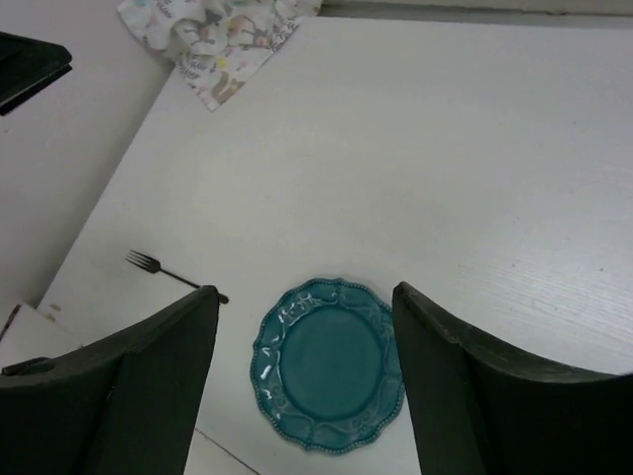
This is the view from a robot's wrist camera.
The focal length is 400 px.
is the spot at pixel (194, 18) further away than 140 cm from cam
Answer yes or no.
No
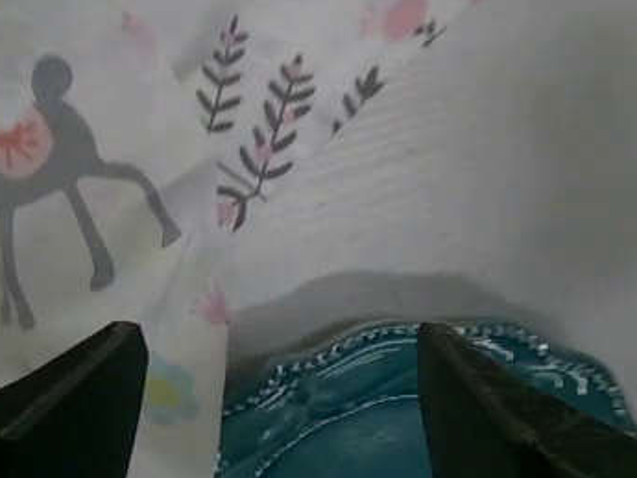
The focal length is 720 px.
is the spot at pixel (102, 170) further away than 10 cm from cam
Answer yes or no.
Yes
